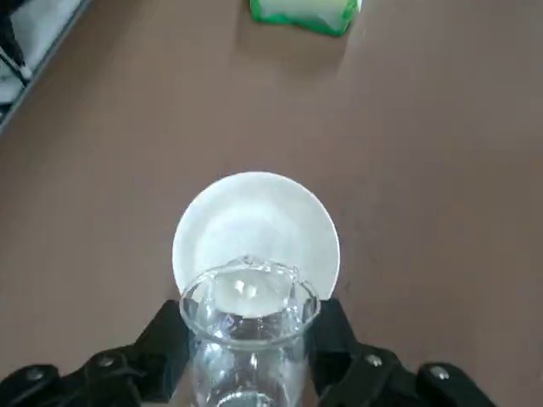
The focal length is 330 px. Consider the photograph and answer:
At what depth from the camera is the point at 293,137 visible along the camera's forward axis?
0.31 metres

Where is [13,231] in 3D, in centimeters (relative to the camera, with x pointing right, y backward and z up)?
(-20.8, -25.9, -2.0)

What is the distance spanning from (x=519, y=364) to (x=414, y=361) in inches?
3.87

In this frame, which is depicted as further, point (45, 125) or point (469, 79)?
point (469, 79)

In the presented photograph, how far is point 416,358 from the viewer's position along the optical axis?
27.6 cm

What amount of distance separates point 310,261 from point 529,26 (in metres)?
0.39

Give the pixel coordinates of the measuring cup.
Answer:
(249, 327)

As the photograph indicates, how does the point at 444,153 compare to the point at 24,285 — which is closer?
the point at 24,285

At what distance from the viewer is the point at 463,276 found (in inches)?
11.74

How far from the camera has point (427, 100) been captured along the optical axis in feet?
1.11

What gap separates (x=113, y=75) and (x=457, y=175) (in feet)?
1.12

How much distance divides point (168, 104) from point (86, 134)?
75 millimetres

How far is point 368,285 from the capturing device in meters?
0.28

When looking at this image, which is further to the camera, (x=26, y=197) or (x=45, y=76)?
(x=45, y=76)

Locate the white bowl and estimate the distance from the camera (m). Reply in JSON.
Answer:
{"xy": [255, 227], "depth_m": 0.254}

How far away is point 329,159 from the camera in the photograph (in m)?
0.31

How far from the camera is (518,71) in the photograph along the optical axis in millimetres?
362

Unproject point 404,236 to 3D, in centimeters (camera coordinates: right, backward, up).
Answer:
(11.9, -30.0, -2.7)

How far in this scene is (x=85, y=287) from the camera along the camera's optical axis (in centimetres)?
25.6
